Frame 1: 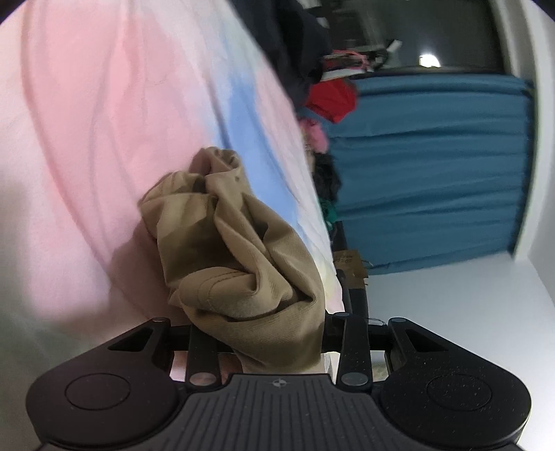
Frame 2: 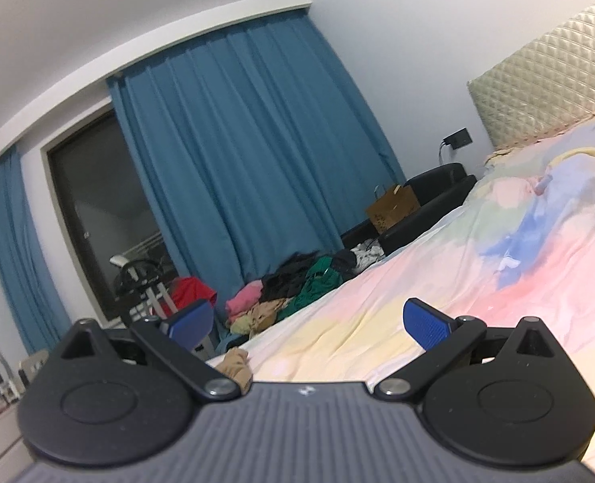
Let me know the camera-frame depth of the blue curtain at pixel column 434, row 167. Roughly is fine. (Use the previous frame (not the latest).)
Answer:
149 cm
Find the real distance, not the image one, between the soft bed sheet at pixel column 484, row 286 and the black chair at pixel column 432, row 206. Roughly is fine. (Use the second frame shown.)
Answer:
91 cm
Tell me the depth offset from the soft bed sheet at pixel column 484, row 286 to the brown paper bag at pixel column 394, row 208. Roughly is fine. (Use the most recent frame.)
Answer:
119 cm
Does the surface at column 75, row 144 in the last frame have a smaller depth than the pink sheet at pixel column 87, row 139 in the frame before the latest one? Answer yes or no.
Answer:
No
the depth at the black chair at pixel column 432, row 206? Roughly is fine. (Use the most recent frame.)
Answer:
127 cm
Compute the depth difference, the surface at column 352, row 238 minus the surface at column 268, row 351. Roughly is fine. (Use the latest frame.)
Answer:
123 cm
